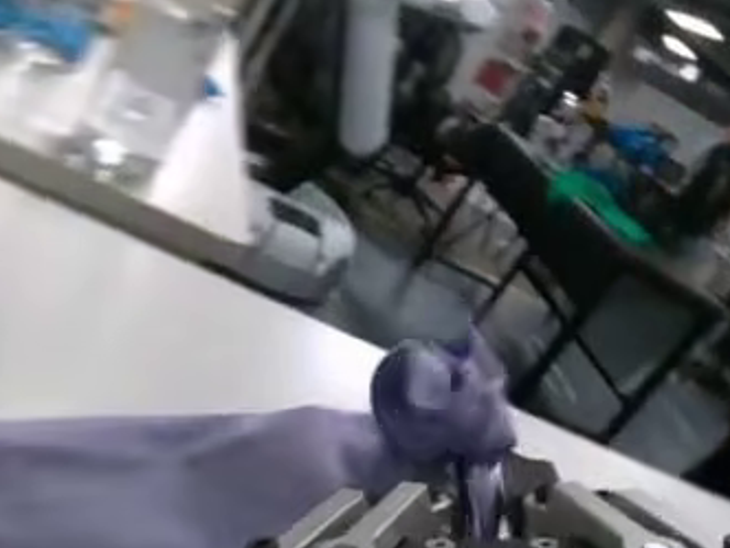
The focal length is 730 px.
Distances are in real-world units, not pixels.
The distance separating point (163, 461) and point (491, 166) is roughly 281 centimeters.
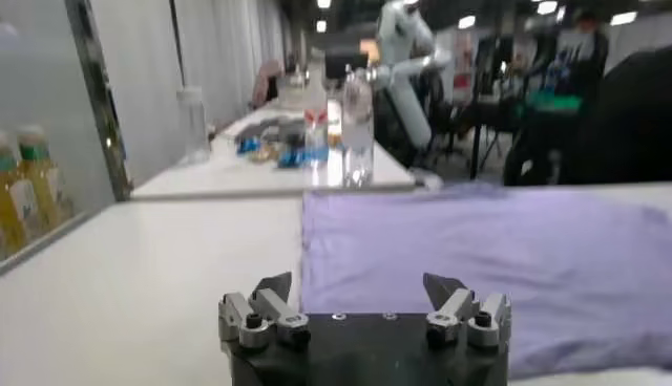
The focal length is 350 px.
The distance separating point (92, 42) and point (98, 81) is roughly 7 centimeters.
